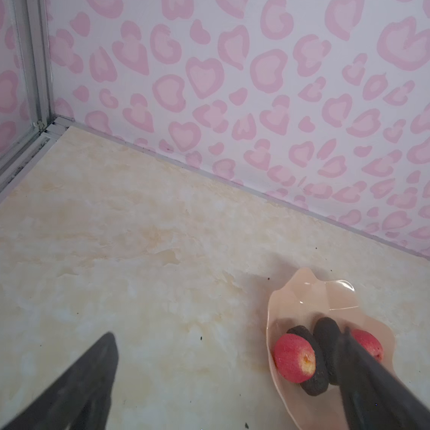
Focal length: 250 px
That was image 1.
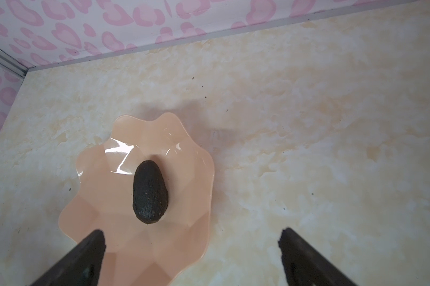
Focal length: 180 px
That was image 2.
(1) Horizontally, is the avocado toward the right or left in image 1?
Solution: right
